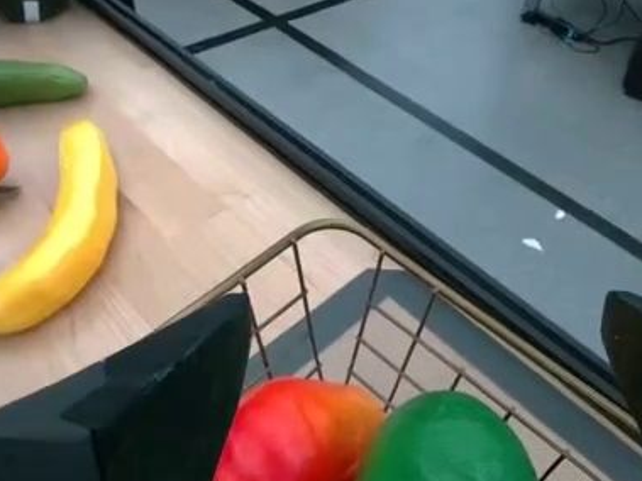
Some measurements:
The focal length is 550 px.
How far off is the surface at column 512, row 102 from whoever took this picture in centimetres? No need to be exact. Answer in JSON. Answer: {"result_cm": 199}
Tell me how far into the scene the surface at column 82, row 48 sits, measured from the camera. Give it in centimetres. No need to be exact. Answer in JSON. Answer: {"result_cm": 54}
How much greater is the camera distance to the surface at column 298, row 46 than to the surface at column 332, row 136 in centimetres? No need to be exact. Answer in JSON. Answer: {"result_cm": 36}
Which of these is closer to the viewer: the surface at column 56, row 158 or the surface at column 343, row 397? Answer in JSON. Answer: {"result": "surface at column 343, row 397"}
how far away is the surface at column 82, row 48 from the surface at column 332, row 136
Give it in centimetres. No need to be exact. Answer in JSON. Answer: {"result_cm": 130}
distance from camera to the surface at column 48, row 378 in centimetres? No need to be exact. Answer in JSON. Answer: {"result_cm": 32}
